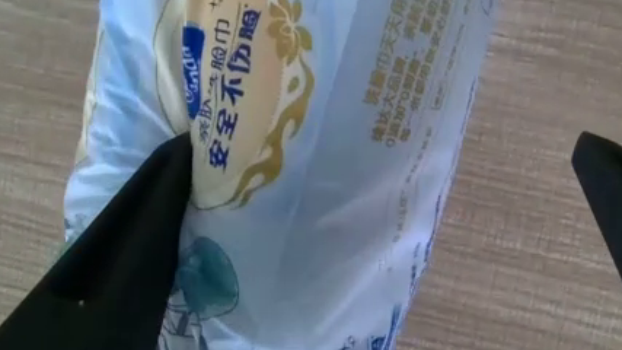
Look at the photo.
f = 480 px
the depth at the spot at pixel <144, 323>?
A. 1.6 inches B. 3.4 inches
B.
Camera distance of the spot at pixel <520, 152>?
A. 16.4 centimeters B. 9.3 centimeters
A.
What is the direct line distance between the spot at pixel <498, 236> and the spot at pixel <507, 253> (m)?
0.007 meters.
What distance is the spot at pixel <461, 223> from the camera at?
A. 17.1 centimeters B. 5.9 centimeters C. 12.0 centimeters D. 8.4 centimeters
A.
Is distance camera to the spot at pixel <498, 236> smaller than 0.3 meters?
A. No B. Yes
B.
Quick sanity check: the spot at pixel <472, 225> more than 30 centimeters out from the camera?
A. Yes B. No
B.
